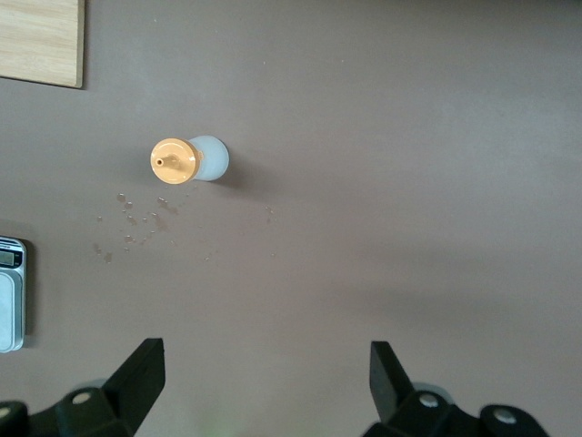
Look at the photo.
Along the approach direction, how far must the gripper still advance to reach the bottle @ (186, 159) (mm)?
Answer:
257 millimeters.
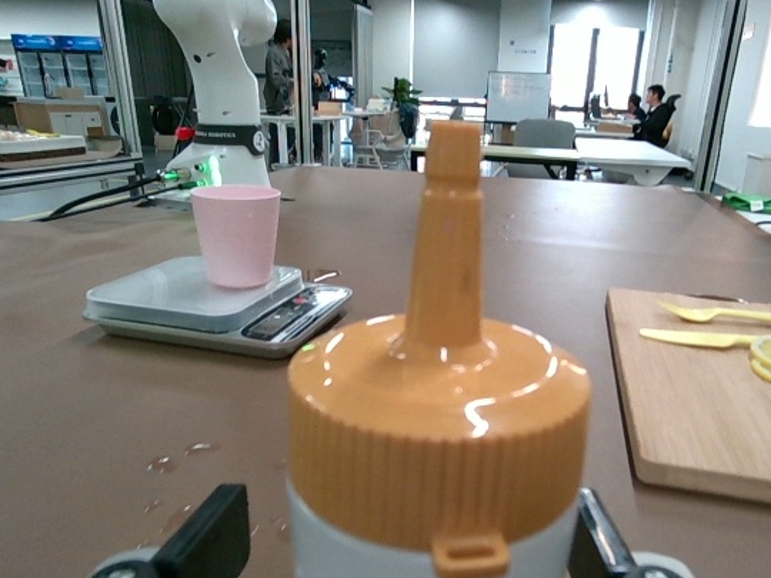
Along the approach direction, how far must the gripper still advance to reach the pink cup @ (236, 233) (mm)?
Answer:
320 millimeters.
